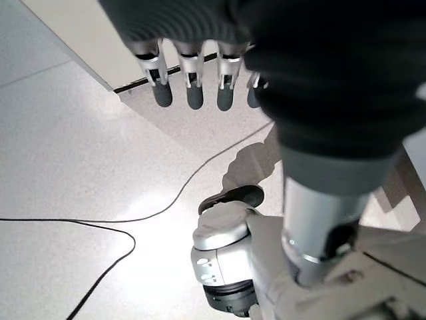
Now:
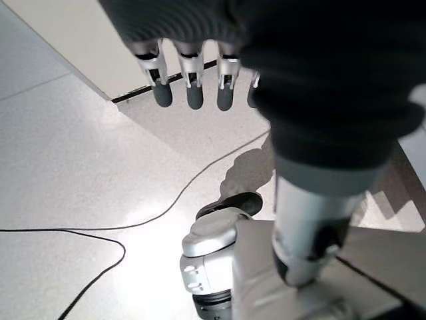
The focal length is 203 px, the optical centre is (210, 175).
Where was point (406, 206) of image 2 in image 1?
[403, 201]
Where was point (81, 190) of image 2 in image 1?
[84, 180]
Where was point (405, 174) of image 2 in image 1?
[403, 170]
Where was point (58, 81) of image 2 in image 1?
[59, 69]
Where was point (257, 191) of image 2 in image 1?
[259, 184]
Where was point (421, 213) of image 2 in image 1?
[417, 207]
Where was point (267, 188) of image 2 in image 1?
[268, 181]
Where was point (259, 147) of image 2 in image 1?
[262, 141]
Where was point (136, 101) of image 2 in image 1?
[139, 92]
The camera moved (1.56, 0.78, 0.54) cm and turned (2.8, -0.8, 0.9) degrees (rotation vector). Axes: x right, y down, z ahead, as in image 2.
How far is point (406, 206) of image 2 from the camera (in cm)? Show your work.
Same point in image 1: (403, 201)
Lens distortion: too large to triangulate
Depth ~ 54.5 cm
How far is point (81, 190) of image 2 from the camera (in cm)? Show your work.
Same point in image 1: (84, 180)
Lens distortion: small
With the camera's turn undone = (84, 180) rotated by (-2.8, 0.8, -0.9) degrees = (88, 192)
Disparity in x = 88 - 81 = 7 px, too small to triangulate
Depth ~ 58.7 cm
